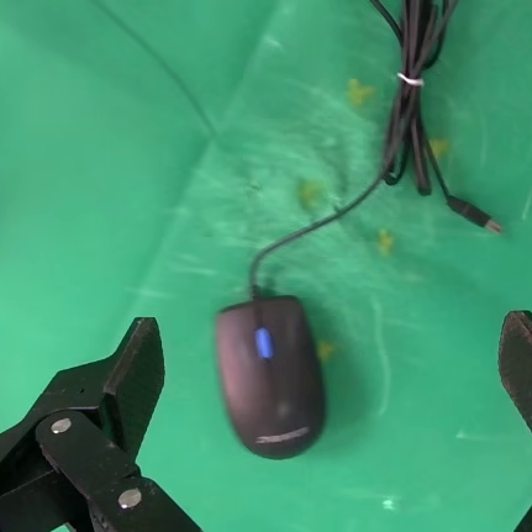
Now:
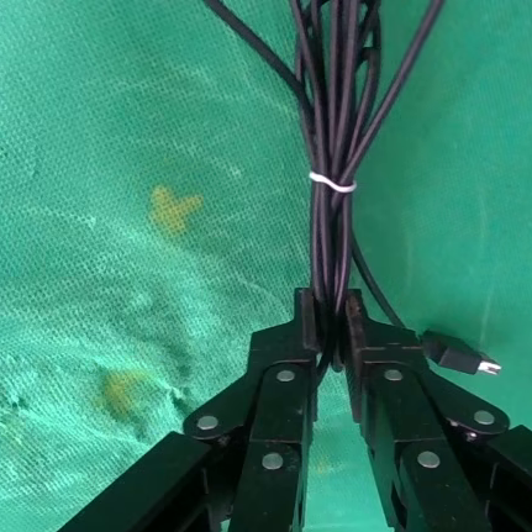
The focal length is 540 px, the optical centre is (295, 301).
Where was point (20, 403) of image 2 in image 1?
[257, 186]
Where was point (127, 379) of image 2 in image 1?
[313, 188]
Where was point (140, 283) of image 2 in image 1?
[331, 131]
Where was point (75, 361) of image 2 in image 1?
[289, 168]
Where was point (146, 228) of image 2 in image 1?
[342, 100]
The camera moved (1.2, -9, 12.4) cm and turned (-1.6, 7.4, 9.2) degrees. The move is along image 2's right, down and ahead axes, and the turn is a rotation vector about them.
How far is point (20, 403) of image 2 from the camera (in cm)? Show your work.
Match in image 1: (257, 186)
Lens distortion: small
With the camera's turn undone = (257, 186) rotated by (1.6, -7.4, -9.2) degrees = (166, 181)
Parallax in y = 181 − 403 = -222 px
Pixels from centre = 181 − 301 = -120 px
Depth = (focal length × move down − pixels from centre × move ahead) / parallax = (540 × (-9) − (-120) × 12.4) / (-222) = (-4860 − (-1488)) / (-222) = -3372 / (-222) = 15.2 cm
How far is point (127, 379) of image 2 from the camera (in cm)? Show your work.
Match in image 1: (313, 188)
Lens distortion: small
With the camera's turn undone = (313, 188) rotated by (1.6, -7.4, -9.2) degrees = (223, 176)
Parallax in y = 176 − 379 = -203 px
Pixels from centre = 176 − 301 = -125 px
Depth = (focal length × move down − pixels from centre × move ahead) / parallax = (540 × (-9) − (-125) × 12.4) / (-203) = (-4860 − (-1550)) / (-203) = -3310 / (-203) = 16.3 cm
